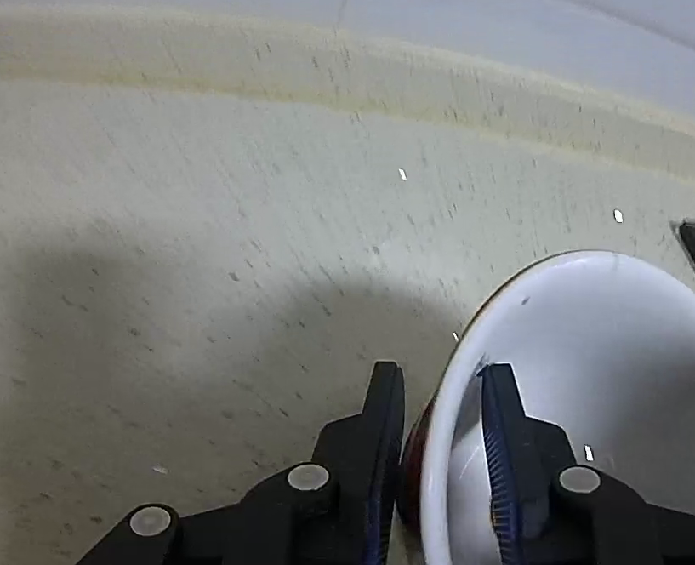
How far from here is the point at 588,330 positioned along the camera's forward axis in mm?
135

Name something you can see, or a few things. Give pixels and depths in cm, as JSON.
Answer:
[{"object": "white bowl", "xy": [619, 404], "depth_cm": 14.6}, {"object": "speckled counter", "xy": [109, 251], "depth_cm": 20.5}]

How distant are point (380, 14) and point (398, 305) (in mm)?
165

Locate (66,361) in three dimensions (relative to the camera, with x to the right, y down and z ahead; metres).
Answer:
(-0.105, 0.030, 0.172)

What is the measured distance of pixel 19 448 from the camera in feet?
0.485

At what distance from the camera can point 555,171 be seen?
0.294 m

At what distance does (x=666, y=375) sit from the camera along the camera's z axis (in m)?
0.133

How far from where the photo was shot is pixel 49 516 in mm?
138

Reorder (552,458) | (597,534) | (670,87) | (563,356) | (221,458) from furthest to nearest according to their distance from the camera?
(670,87) → (221,458) → (563,356) → (552,458) → (597,534)

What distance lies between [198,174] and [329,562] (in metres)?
0.205

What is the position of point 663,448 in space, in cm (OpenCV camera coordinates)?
(9.7, 5.6, 13.8)

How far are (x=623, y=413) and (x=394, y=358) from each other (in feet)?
0.289

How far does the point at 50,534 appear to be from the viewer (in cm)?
13.4

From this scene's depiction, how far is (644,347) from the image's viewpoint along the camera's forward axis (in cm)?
13.4

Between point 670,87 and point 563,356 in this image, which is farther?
point 670,87

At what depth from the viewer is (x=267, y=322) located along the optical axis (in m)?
0.200

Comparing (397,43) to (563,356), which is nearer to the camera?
(563,356)

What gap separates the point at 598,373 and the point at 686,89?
269mm
